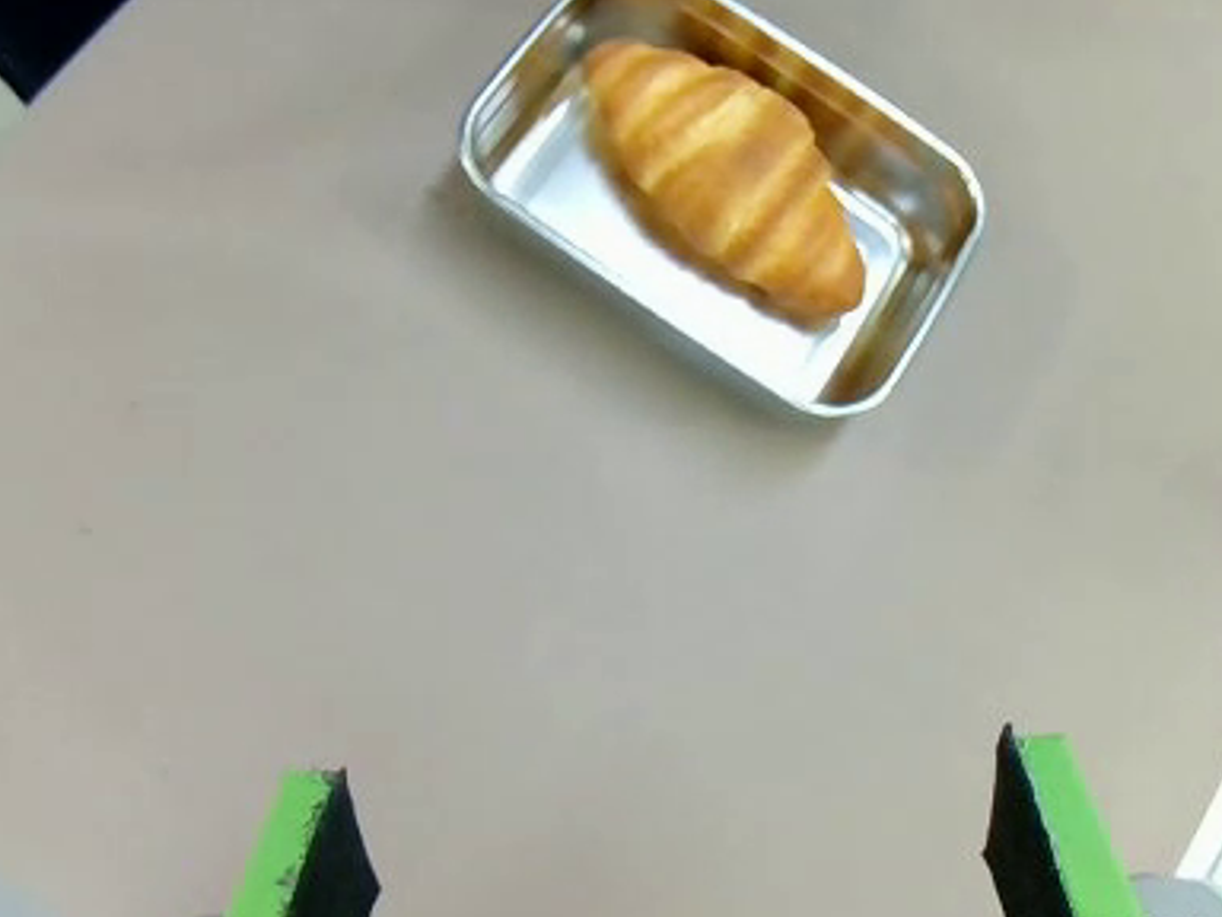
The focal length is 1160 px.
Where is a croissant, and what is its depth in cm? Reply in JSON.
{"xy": [723, 173], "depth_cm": 43.6}
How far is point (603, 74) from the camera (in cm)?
45.2
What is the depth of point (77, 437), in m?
0.414
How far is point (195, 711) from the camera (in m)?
0.402
